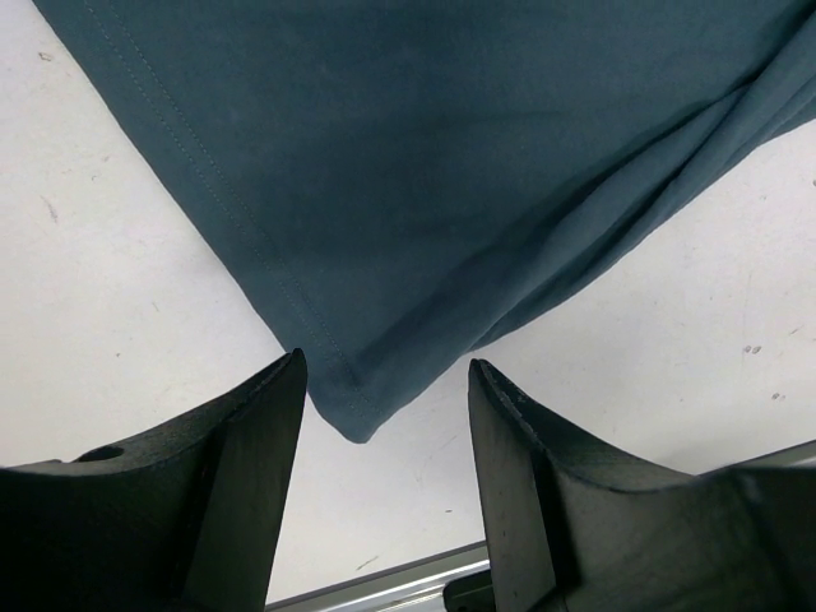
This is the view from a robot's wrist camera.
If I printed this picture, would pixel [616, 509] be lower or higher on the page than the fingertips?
lower
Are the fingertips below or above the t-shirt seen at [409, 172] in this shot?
below
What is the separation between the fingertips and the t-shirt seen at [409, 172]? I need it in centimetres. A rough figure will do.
8 cm
